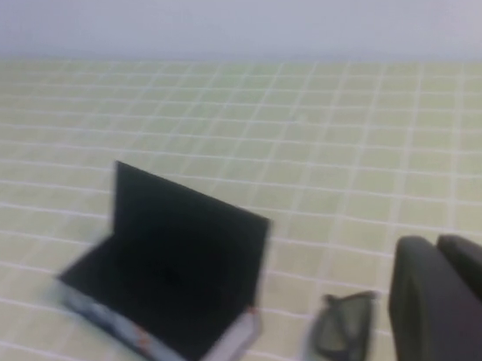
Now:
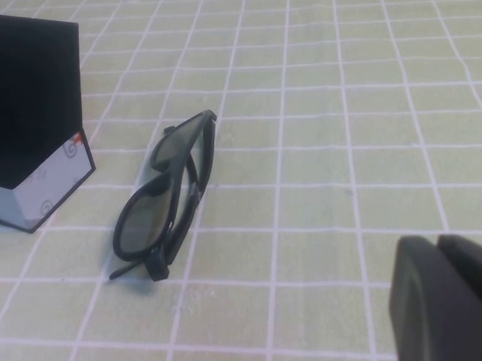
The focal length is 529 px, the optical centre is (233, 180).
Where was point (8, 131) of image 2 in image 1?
[192, 293]
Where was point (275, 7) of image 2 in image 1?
[442, 147]
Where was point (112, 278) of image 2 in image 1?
out of view
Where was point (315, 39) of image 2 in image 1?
out of view
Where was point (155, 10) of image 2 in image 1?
[319, 136]
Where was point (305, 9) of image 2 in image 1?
[474, 153]
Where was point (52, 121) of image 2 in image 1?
[230, 292]
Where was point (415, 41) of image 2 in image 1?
out of view
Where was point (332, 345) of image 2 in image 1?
out of view
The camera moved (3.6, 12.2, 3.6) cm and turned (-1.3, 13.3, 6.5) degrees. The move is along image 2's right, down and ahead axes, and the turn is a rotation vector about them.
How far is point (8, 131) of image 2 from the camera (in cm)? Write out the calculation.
Match in image 1: (192, 293)
Lens distortion: small
Without the rotation = (192, 293) rotated by (1.3, -13.3, -6.5) degrees = (78, 296)
Parallax in y = 296 - 131 = 165 px
Pixels from centre = 296 - 180 = 116 px
Depth = (focal length × move down - pixels from centre × move ahead) / parallax = (529 × 12.2 - 116 × 3.6) / 165 = (6453.8 - 417.6) / 165 = 6036.2 / 165 = 36.6 cm
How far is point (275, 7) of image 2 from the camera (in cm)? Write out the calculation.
Match in image 1: (442, 147)
Lens distortion: small
Without the rotation = (442, 147) rotated by (1.3, -13.3, -6.5) degrees = (305, 122)
Parallax in y = 122 - 7 = 115 px
Pixels from centre = 122 - 180 = -58 px
Depth = (focal length × move down - pixels from centre × move ahead) / parallax = (529 × 12.2 - (-58) × 3.6) / 115 = (6453.8 - (-208.8)) / 115 = 6662.6 / 115 = 57.9 cm
